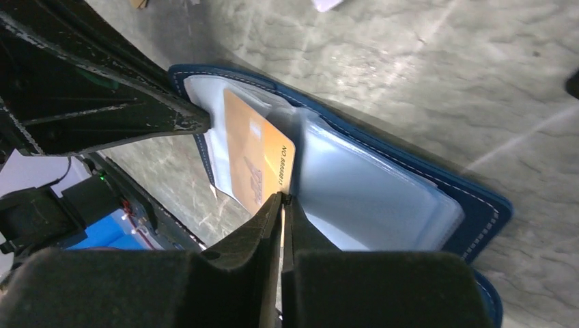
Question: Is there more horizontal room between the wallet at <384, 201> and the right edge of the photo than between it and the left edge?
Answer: no

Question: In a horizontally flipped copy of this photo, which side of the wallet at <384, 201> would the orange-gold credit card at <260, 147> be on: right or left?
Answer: right

